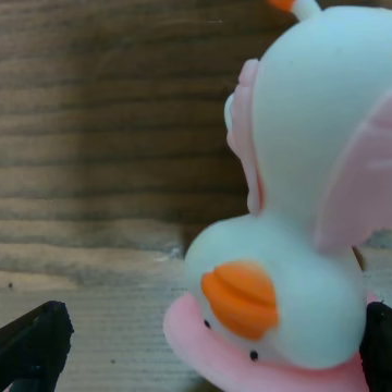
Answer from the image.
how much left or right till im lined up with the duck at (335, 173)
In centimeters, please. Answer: Probably 3 cm to the right.
